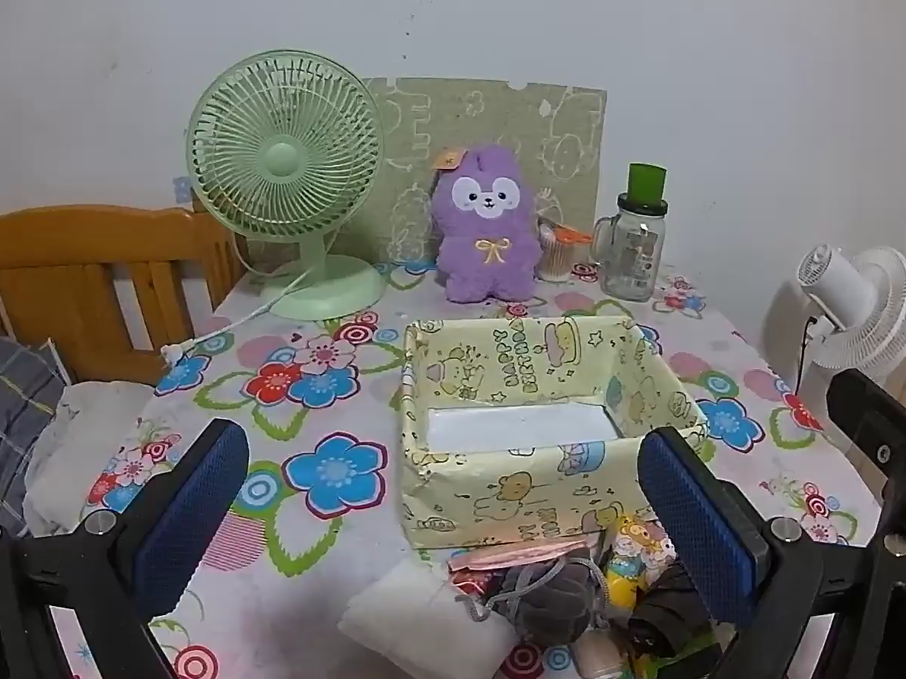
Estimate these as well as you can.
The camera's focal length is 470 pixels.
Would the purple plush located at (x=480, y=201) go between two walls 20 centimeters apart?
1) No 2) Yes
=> 2
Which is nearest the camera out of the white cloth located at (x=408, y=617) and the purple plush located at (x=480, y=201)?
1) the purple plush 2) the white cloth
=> 2
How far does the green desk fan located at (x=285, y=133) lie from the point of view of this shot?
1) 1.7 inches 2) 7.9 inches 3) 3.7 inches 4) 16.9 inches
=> 4
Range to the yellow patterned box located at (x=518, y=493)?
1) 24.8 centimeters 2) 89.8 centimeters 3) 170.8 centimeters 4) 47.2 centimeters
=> 1
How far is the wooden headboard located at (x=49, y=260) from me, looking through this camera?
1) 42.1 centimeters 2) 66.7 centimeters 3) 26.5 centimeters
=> 2
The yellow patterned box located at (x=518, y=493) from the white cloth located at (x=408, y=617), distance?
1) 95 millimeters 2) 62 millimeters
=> 1
